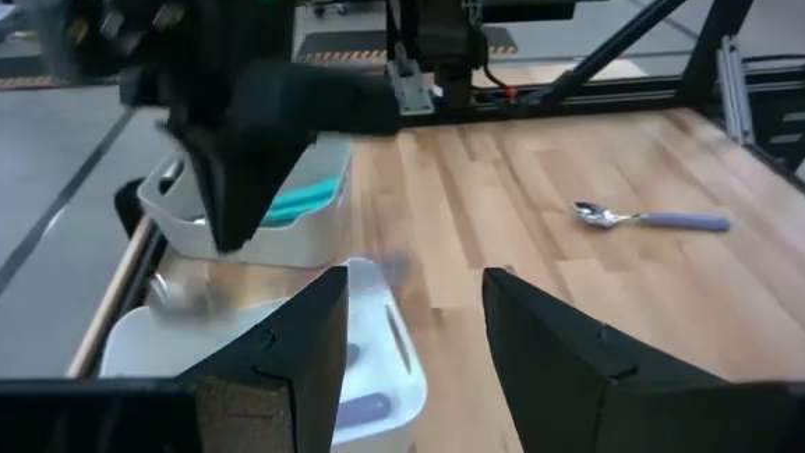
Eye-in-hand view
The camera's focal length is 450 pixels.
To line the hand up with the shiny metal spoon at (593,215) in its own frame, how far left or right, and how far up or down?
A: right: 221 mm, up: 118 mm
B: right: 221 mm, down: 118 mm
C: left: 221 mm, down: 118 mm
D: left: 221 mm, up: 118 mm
B: right: 221 mm, down: 118 mm
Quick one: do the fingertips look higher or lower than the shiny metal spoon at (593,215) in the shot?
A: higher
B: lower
B: lower
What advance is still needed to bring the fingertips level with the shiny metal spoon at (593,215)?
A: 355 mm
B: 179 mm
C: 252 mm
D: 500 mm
A: 355 mm
